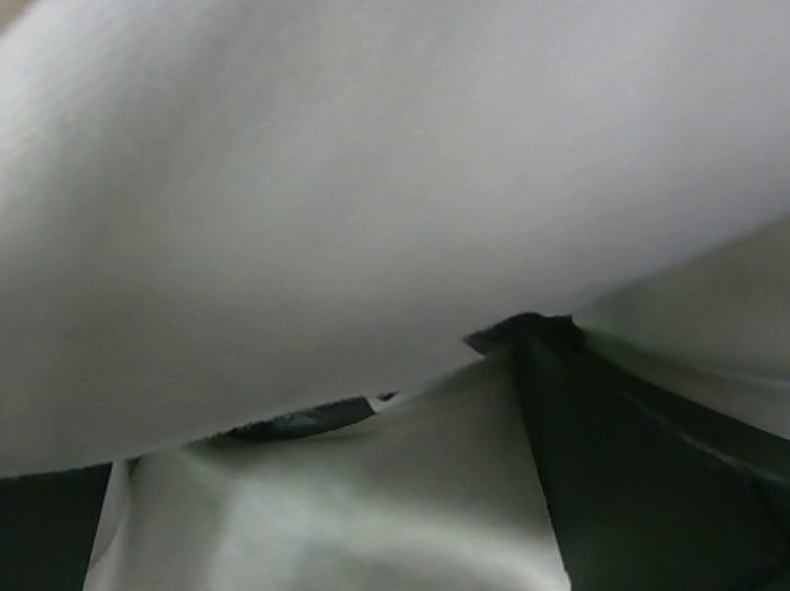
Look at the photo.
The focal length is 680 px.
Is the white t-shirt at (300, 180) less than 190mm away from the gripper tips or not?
yes
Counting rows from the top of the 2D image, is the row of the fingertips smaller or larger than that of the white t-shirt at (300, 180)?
larger
